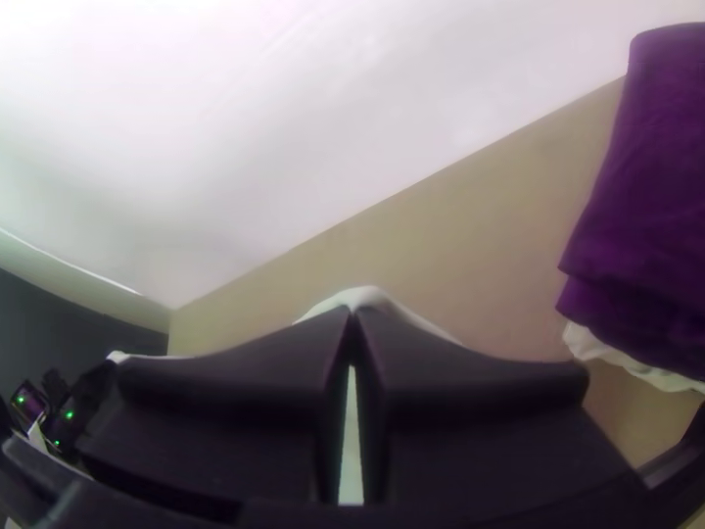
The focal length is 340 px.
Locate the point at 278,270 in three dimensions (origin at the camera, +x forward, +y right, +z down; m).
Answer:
(0.538, -0.119, 0.012)

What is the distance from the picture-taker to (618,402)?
19.1 cm

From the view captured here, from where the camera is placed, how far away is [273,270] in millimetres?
548

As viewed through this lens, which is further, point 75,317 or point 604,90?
point 75,317

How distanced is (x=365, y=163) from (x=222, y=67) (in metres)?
0.29

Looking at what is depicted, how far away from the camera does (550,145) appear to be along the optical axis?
0.29 metres

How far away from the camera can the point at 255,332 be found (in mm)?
528

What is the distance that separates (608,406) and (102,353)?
1864mm

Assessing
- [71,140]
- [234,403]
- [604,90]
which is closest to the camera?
[234,403]

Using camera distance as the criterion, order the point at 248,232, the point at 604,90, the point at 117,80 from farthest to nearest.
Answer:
the point at 248,232, the point at 117,80, the point at 604,90

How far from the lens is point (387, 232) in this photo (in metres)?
0.41

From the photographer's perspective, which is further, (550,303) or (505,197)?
(505,197)

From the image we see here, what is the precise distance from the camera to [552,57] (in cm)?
35.3

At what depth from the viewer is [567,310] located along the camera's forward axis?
15.8 cm

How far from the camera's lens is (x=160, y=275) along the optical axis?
94.3cm

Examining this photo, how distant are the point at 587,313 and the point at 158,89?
578 millimetres

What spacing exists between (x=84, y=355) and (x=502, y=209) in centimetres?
181.7

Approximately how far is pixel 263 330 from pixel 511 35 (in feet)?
1.87

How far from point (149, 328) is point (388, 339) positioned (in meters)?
1.87

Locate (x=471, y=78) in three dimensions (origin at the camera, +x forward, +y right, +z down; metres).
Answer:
(0.407, 0.172, -0.262)

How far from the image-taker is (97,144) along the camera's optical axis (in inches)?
19.35

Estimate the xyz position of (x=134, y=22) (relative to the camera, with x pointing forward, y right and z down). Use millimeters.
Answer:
(293, -302, -316)

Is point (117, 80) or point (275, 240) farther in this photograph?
point (275, 240)
